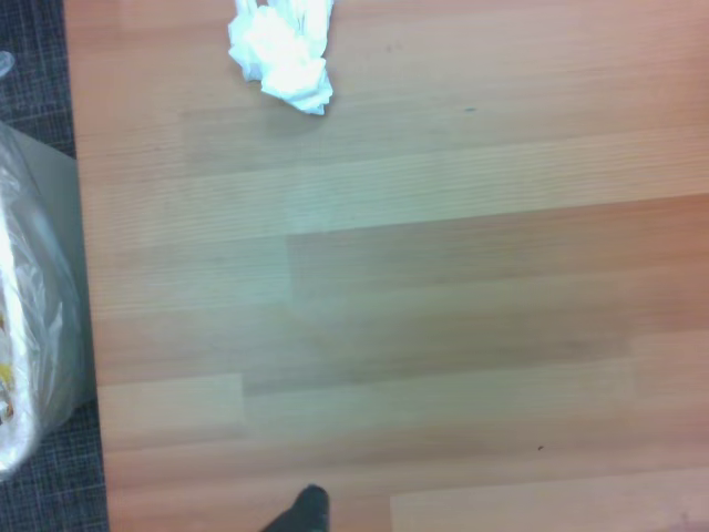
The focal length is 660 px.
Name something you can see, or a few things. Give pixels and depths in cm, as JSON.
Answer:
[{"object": "tissue", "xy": [281, 50], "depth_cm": 41.4}]

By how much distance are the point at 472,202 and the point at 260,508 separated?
23.9 centimetres

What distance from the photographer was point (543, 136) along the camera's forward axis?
430 millimetres

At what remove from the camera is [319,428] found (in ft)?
1.404

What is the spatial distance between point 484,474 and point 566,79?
0.260m

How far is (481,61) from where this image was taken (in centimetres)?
43.0

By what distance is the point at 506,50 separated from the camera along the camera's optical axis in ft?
1.412

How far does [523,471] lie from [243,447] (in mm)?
181

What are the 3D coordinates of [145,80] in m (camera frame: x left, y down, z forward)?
(0.139, -0.121, 0.428)

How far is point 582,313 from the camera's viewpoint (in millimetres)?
429

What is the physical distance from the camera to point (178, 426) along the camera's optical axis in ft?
1.403

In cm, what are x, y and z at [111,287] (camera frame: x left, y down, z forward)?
(16.1, 1.1, 42.7)

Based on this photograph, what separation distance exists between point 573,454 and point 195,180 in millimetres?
300

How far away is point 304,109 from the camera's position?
0.420 meters

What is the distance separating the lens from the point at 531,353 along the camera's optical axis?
1.407 feet
